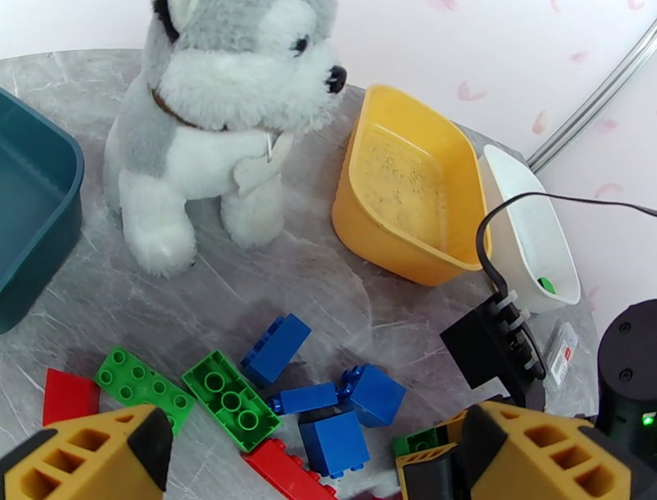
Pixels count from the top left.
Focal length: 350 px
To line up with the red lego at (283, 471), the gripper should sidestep left.
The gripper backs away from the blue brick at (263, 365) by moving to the right.
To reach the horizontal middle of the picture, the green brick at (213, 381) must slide right.
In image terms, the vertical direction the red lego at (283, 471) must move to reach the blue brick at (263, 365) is up.
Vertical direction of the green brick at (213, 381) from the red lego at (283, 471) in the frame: up
